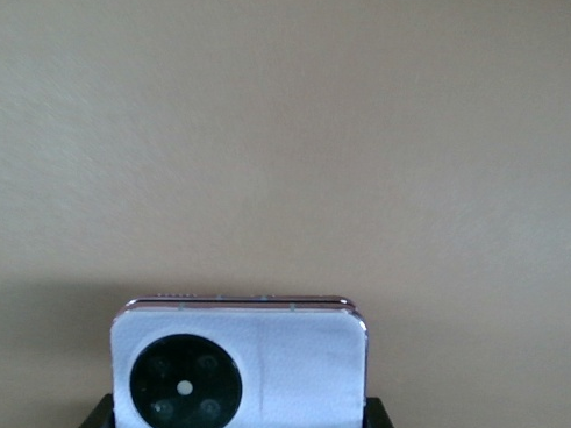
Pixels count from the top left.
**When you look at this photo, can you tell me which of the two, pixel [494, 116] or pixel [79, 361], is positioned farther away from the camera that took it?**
pixel [494, 116]

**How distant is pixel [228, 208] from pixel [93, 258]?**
6.1 centimeters

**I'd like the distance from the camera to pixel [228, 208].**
20.2 centimeters

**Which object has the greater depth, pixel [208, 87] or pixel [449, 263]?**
pixel [449, 263]

